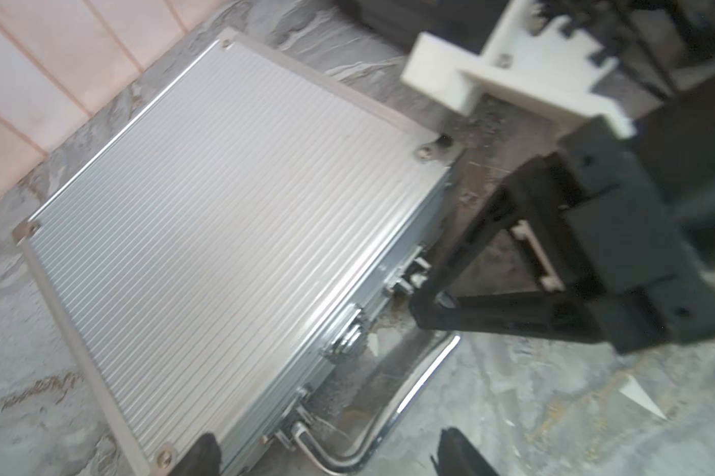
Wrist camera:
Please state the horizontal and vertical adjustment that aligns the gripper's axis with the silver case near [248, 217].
left by 4.6 cm, up by 1.6 cm
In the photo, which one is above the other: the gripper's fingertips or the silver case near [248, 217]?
the silver case near [248, 217]
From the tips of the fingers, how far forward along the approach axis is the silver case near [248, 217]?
about 11.8 cm
